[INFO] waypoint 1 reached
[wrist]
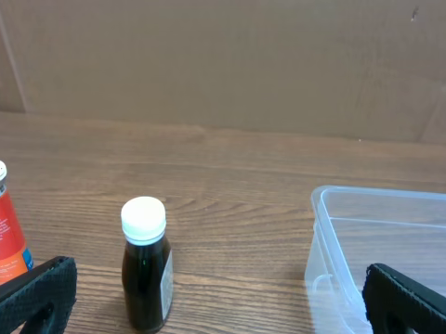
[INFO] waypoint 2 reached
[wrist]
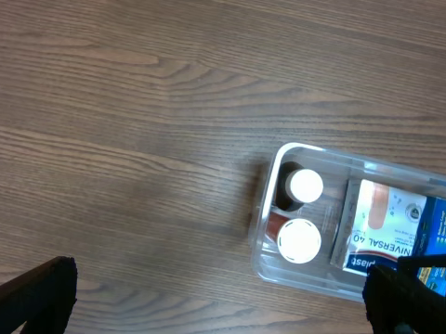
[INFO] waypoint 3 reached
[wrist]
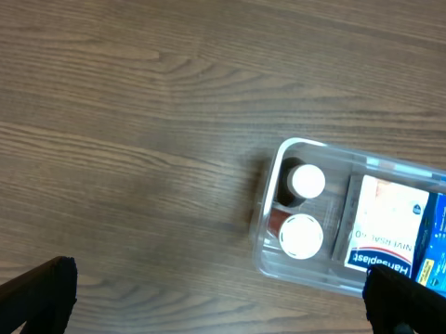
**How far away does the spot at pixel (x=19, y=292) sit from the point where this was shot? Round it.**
3 inches

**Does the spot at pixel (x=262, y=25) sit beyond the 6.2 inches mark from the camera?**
yes

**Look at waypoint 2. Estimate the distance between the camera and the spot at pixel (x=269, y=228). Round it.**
11 inches

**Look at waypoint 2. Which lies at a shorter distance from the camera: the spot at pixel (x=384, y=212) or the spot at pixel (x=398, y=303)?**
the spot at pixel (x=398, y=303)

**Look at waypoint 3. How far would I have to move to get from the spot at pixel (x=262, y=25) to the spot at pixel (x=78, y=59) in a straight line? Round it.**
9 inches

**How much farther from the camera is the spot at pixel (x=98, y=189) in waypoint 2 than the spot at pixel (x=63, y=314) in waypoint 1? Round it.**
11 inches

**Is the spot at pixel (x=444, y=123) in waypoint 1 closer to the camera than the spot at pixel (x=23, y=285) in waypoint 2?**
no

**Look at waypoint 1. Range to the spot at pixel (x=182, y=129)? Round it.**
24 inches

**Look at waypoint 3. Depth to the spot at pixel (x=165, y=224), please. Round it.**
14 inches

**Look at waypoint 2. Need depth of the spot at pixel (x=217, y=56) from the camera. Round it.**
15 inches

